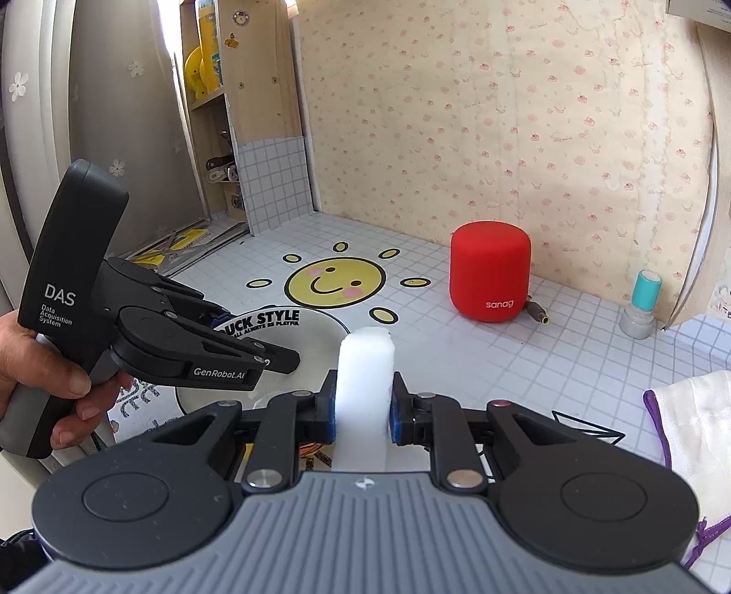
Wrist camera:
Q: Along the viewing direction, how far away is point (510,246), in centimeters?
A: 27.3 centimeters
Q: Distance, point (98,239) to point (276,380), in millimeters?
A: 171 millimeters
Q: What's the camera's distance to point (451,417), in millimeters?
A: 81 millimeters
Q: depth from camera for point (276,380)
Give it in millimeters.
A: 246 millimeters
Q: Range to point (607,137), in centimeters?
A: 24.1 centimeters
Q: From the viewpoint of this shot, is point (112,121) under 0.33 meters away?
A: No
